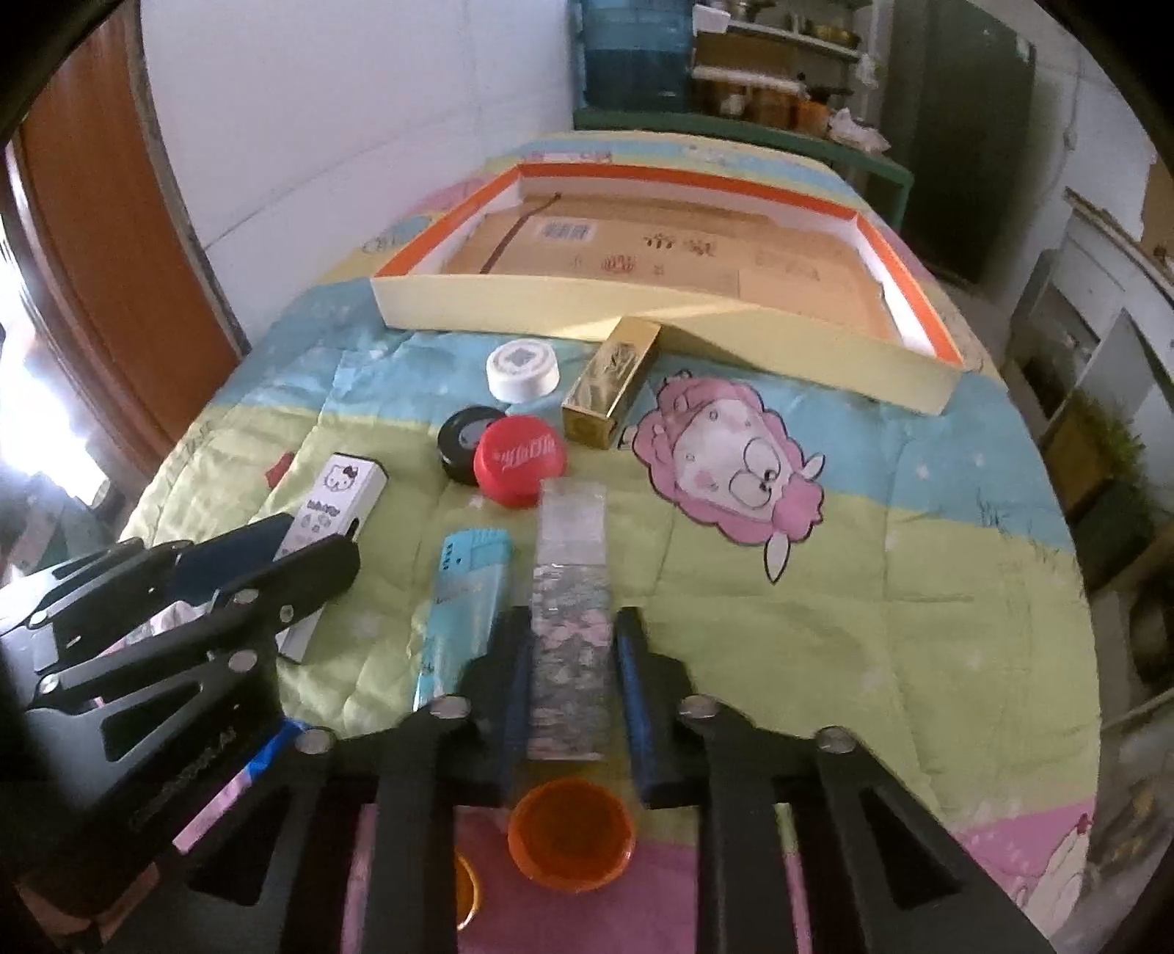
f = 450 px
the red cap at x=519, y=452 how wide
Somewhere near 3.0cm.
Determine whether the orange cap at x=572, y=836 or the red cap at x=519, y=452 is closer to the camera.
The orange cap, I think.
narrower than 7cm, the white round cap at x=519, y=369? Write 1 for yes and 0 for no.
1
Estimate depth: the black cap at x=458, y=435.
15.7cm or so.
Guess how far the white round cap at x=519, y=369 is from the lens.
About 17.4cm from the camera.
